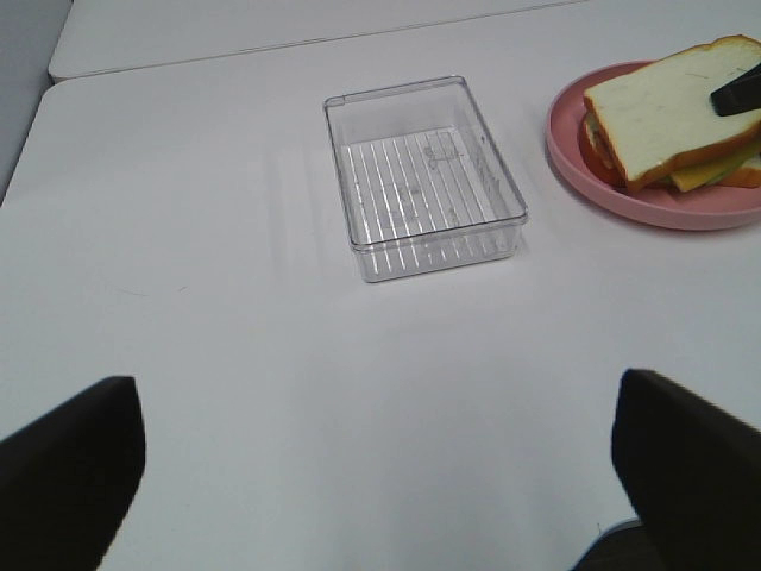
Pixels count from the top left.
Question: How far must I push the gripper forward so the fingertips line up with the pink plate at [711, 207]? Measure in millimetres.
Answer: About 353 mm.

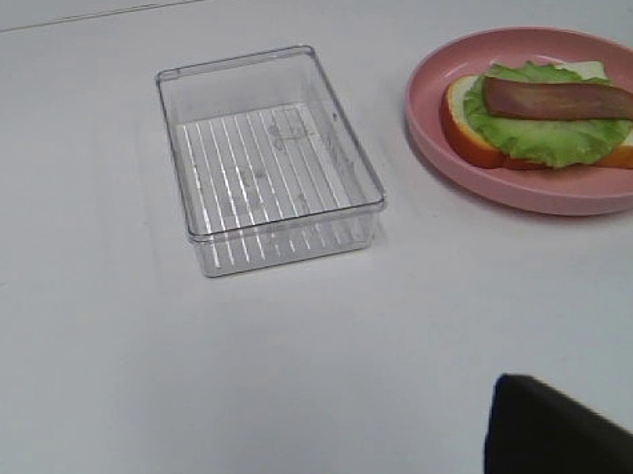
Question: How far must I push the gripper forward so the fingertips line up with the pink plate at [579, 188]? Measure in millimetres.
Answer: About 361 mm.

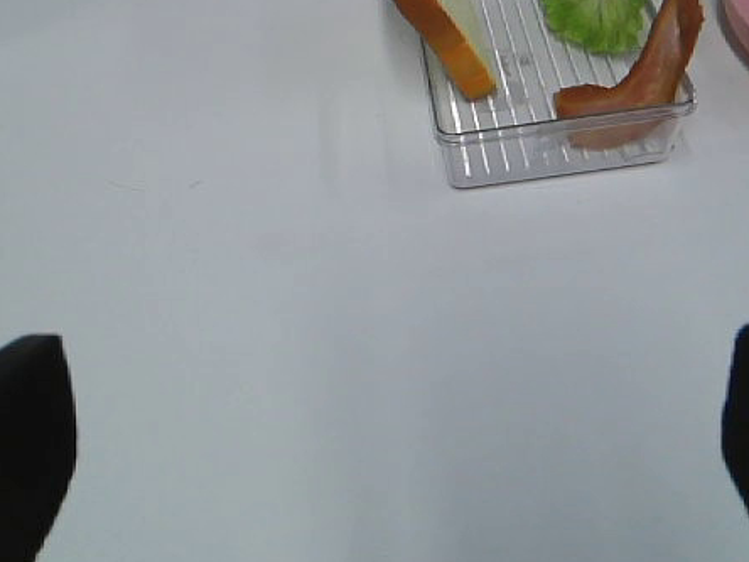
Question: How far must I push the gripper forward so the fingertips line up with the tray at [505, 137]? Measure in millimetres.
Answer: About 299 mm.

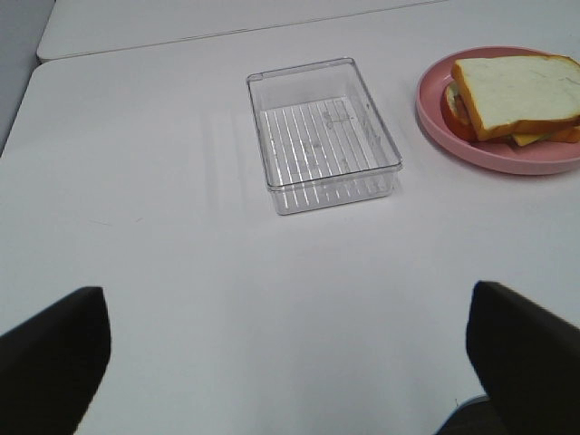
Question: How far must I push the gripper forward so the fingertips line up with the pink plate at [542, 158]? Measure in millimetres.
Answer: About 353 mm.

